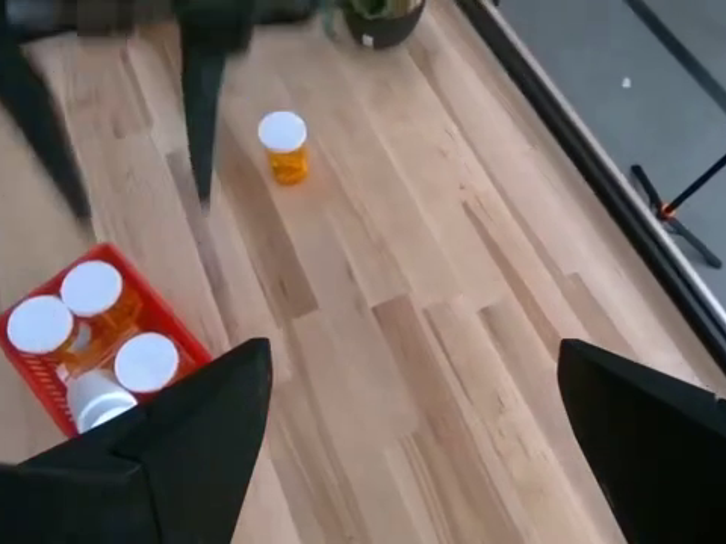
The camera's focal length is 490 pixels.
[request] Turned upside down, would this picture show the white cap at [40, 319] on the gripper's left?
[reply] No.
[request] Which side should I shove the white cap at [40, 319] from, left or right, so it slides out of the frame across the more distant side edge?
[reply] Left.
